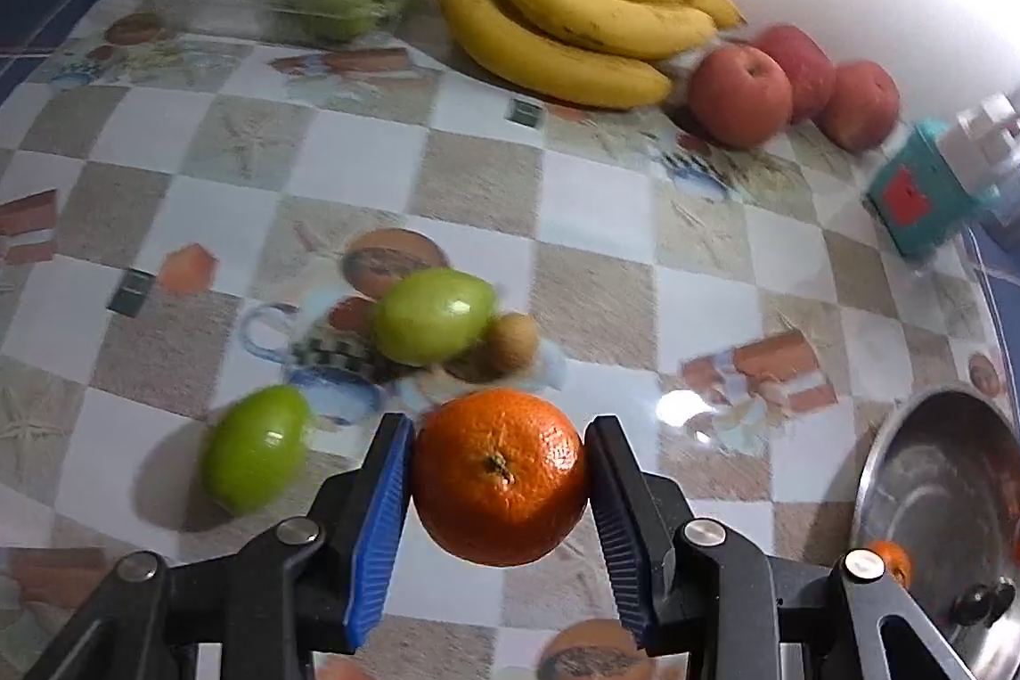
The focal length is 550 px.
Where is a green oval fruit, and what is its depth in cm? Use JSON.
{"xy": [431, 315], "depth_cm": 21.9}
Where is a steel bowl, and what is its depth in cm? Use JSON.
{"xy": [946, 483], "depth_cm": 25.5}
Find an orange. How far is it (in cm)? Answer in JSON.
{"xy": [495, 471], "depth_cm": 10.0}
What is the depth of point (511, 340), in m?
0.232
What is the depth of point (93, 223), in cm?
24.1
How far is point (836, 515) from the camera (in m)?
0.236
